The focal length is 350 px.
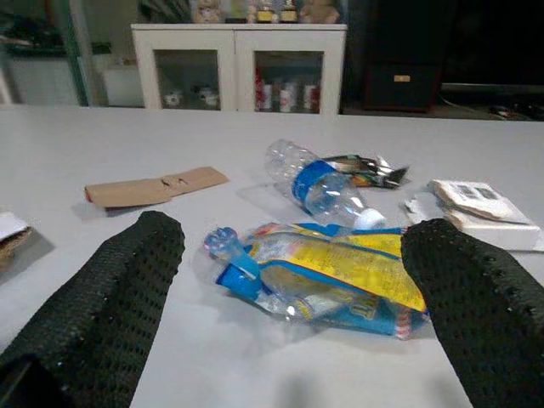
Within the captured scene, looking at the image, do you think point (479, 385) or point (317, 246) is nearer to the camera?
point (479, 385)

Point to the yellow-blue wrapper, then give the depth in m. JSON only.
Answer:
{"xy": [332, 277], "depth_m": 0.210}

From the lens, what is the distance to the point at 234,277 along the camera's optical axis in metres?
0.234

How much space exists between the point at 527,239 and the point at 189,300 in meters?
0.284

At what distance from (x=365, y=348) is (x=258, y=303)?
0.234 ft

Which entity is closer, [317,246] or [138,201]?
[317,246]

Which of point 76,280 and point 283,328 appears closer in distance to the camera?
point 76,280

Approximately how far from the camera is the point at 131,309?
0.069m

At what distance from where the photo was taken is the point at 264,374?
191 mm

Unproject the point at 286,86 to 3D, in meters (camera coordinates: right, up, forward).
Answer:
(0.053, 0.382, 1.146)

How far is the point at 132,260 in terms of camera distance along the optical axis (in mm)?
70

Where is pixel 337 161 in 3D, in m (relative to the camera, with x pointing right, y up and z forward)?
(0.079, 0.046, 0.399)

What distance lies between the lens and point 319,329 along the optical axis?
21.9cm

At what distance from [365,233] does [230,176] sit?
0.220 m

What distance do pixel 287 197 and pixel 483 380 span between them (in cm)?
31.9

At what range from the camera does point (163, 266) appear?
3.38 inches

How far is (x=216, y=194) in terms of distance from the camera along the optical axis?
15.40 inches

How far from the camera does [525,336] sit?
0.058 meters
